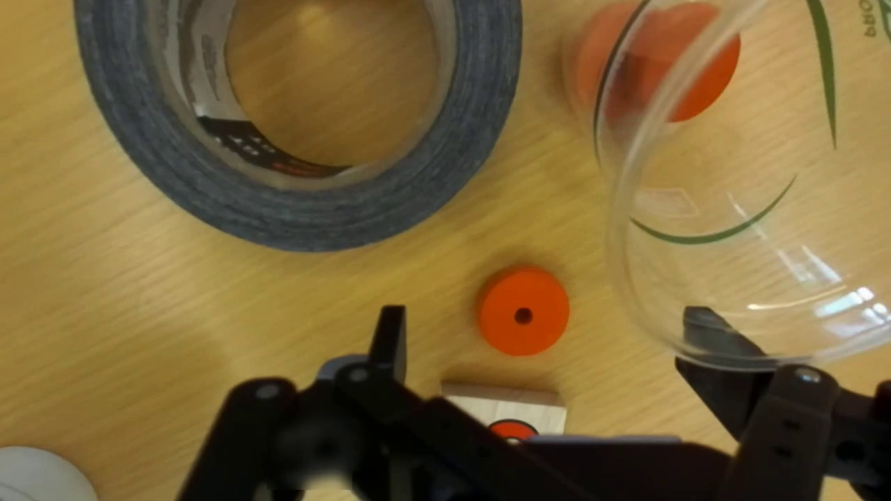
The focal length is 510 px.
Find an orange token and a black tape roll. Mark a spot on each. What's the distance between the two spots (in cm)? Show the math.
Orange token: at (524, 301), depth ≈ 20.2 cm
Black tape roll: at (295, 206), depth ≈ 15.1 cm
Gap across the image ≈ 8.2 cm
Depth gap = 20.2 - 15.1 = 5.1 cm
Distance = sqrt(gap across the image^2 + depth gap^2) = sqrt(8.2^2 + 5.1^2) = 9.7 cm
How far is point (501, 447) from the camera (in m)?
0.085
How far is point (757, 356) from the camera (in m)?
0.127
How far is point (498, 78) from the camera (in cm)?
14.5
